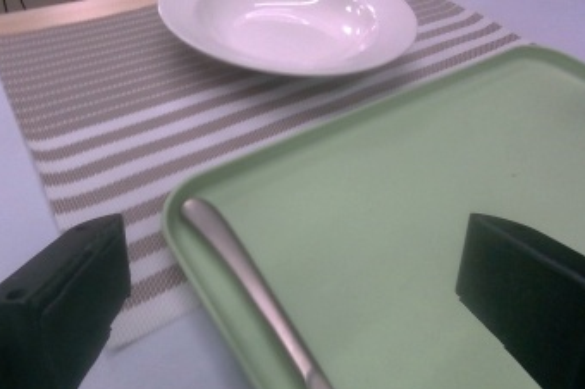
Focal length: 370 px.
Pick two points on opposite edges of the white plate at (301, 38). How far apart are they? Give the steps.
Physical size ≈ 17.5 cm
Opposite edges: (181, 37), (413, 37)
Size in the image = 413 - 181 = 232 px
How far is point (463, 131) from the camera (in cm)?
26.4
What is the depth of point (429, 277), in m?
0.189
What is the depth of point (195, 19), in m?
0.299
